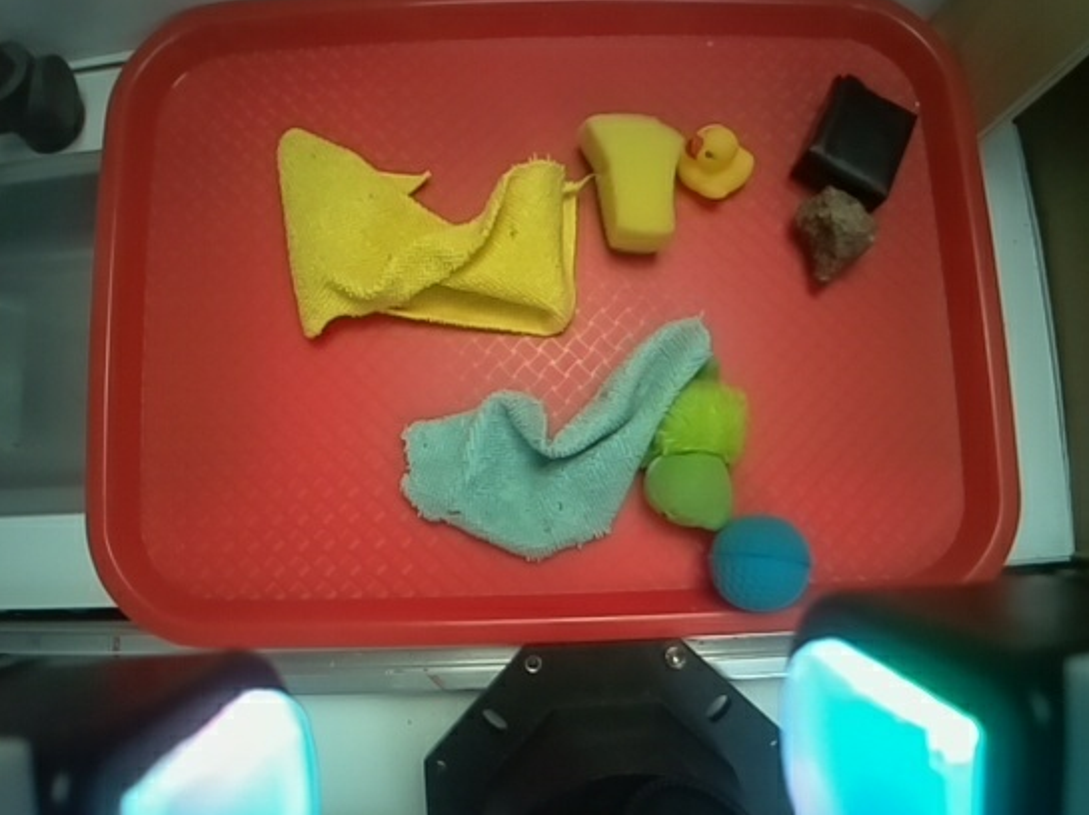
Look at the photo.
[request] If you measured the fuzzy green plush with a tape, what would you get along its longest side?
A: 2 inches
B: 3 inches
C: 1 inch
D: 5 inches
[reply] B
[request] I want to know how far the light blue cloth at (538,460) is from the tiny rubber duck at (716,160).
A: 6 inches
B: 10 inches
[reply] A
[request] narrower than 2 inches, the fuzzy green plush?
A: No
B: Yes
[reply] B
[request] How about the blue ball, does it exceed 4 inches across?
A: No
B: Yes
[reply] A
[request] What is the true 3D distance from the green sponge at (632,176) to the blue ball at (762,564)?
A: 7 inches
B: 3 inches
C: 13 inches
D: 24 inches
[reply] A
